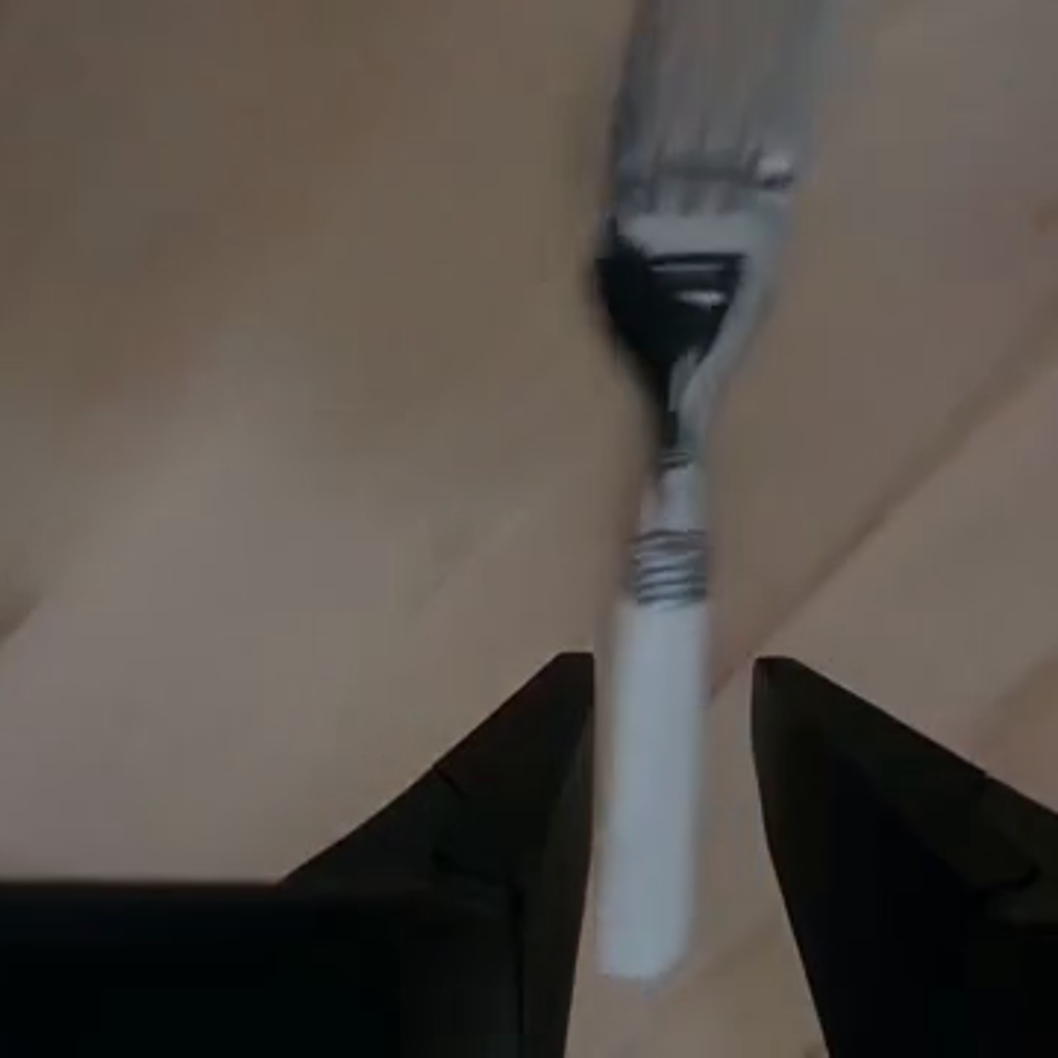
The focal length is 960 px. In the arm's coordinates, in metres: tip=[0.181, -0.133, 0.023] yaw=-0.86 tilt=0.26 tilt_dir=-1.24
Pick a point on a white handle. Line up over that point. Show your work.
White handle: at (662, 689)
Going straight down, the gripper lands at: (617, 578)
Gap right in the image ≈ 0.006 m
Gap up in the image ≈ -0.017 m
Image right, in the arm's axes = (cos(yaw), sin(yaw)) = (cos(-0.86), sin(-0.86)) = (0.652, -0.758)
Image up, in the arm's axes = (-sin(yaw), cos(yaw)) = (0.758, 0.652)
Move = gap right × image right + gap up × image up = 0.006 × (0.652, -0.758) + (-0.017) × (0.758, 0.652) = (-0.009, -0.016) m
Target = tip + move = (0.181, -0.133) + (-0.009, -0.016) = (0.172, -0.149) m
Distance to move = √((-0.009)² + (-0.016)²) = 0.018 m
Already lined up (within 0.02 m)? 0.018 < 0.02, so yes
